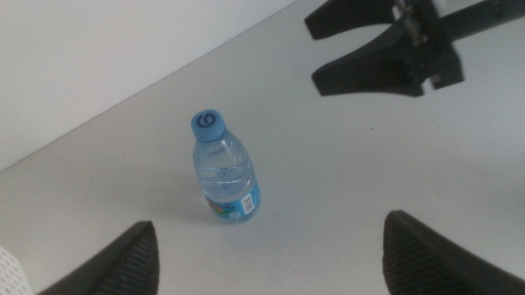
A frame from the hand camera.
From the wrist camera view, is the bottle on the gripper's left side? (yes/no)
Yes.
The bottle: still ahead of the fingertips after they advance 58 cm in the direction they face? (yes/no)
No.
